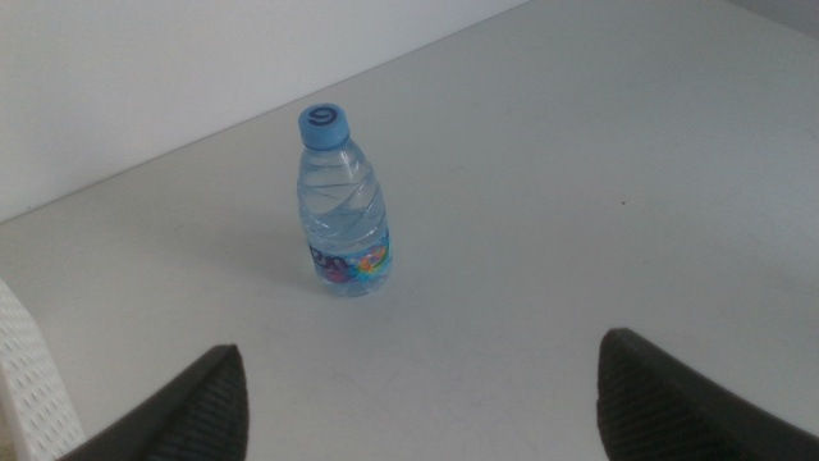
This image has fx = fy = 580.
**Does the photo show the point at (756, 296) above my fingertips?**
Yes.

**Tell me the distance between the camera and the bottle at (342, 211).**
42.3 cm.

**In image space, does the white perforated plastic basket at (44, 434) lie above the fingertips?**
No.

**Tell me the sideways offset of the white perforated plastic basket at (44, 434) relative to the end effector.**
Left by 22.3 cm.

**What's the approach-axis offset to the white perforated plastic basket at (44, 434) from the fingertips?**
18.2 cm.

